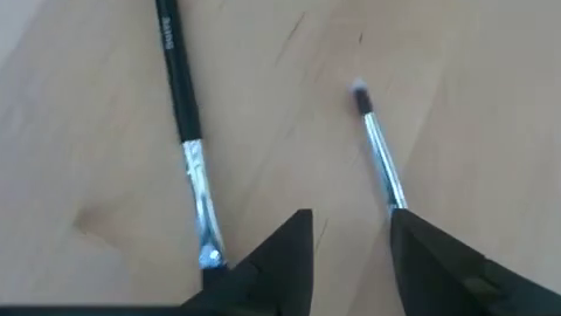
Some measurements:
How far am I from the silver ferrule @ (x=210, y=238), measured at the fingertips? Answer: Distance from the claw tips to the silver ferrule @ (x=210, y=238) is estimated at 4.8 cm.
